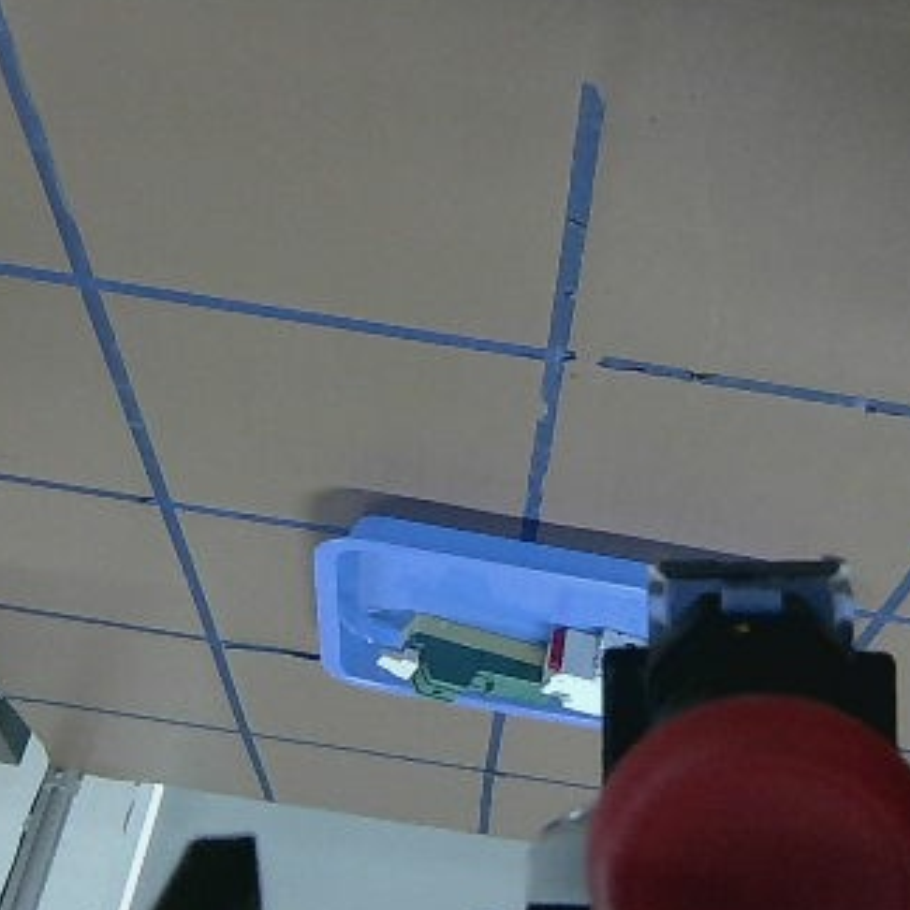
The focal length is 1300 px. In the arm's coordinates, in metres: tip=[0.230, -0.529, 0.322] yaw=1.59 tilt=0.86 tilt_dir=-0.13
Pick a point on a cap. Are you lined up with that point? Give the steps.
Cap: at (770, 838)
Spot straight below the gripper: above the image
Gap right in the image ≈ 0.011 m
Gap up in the image ≈ 0.024 m, after correcting for the viewing angle (in raw pixels, the point is below the landing spot)
Image right, in the arm's axes = (cos(yaw), sin(yaw)) = (cos(1.59), sin(1.59)) = (-0.019, 1.000)
Image up, in the arm's axes = (-sin(yaw), cos(yaw)) = (-1.000, -0.019)
Move = gap right × image right + gap up × image up = 0.011 × (-0.019, 1.000) + 0.024 × (-1.000, -0.019) = (-0.024, 0.011) m
New position = tip + move = (0.230, -0.529) + (-0.024, 0.011) = (0.206, -0.518) m
Length of the move = √((-0.024)² + 0.011²) = 0.026 m
Lined up (within 0.02 m)? 0.026 ≥ 0.02, so no
